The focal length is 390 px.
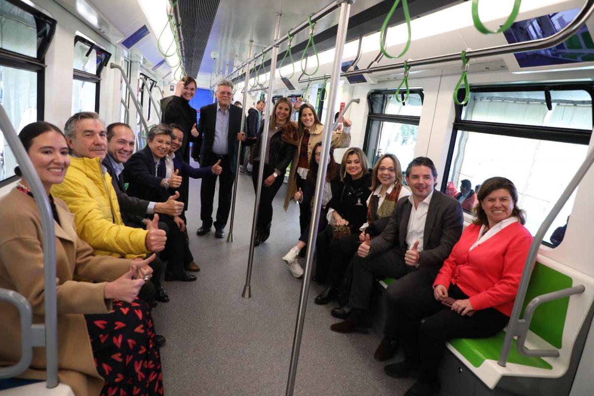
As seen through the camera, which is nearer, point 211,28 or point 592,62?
point 592,62

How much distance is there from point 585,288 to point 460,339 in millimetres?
718

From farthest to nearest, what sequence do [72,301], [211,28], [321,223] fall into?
[211,28] → [321,223] → [72,301]

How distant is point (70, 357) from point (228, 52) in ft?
22.5

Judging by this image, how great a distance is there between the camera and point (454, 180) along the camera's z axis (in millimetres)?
4227

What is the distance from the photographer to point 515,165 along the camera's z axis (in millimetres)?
3500

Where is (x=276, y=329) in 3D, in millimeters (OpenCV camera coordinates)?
(-151, 987, 2947)

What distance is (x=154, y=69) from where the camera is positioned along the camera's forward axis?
1002 centimetres

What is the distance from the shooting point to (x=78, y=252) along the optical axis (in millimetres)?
1876

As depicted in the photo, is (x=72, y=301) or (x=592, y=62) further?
(x=592, y=62)

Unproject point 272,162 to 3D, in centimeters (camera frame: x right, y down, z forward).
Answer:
(-28, -41, 452)

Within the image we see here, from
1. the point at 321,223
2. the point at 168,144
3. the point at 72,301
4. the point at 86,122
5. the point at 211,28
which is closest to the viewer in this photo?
the point at 72,301

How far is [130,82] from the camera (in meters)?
7.44

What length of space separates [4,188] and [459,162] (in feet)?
13.3

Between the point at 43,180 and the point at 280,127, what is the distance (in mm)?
3105

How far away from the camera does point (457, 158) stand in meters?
4.15

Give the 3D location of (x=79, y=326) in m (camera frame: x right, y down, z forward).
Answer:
(-0.86, 0.51, 1.55)

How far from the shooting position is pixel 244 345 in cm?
269

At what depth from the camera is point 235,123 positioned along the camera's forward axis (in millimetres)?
4621

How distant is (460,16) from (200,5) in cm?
256

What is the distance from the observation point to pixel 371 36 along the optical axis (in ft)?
14.3

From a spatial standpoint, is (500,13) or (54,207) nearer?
(54,207)

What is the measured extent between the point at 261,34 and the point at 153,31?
54.5 inches
